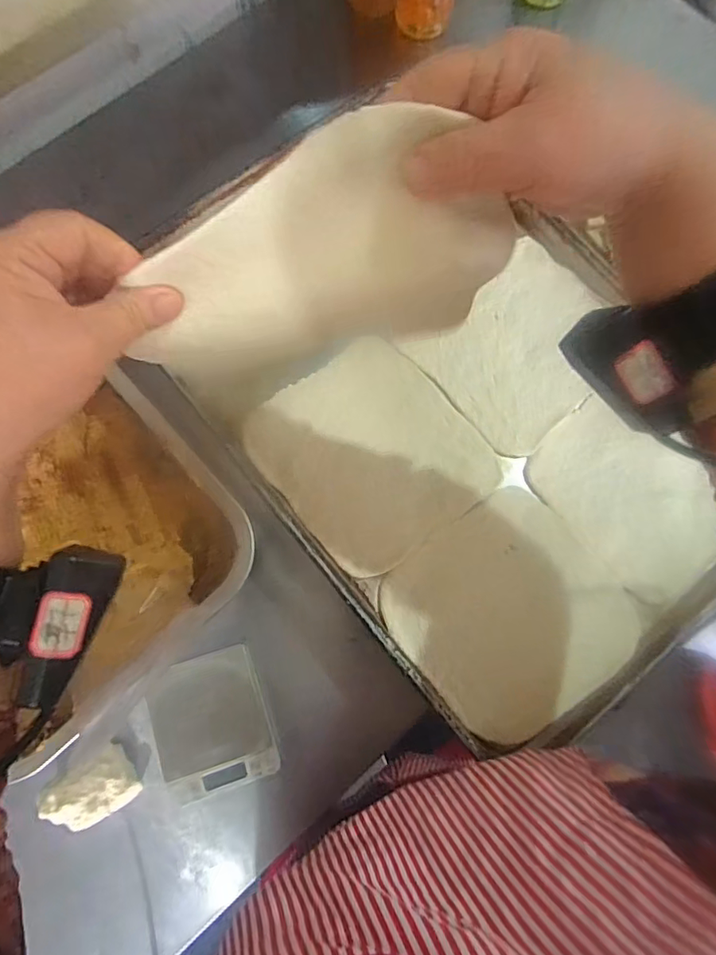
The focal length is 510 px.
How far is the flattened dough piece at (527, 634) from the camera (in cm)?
46.5
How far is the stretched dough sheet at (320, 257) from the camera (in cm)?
25.5
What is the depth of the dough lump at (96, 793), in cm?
46.8
